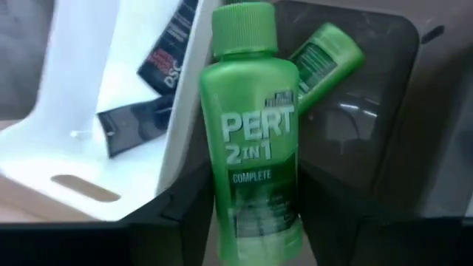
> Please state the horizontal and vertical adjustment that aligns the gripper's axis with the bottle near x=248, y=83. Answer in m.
Left 0.006 metres, up 0.043 metres
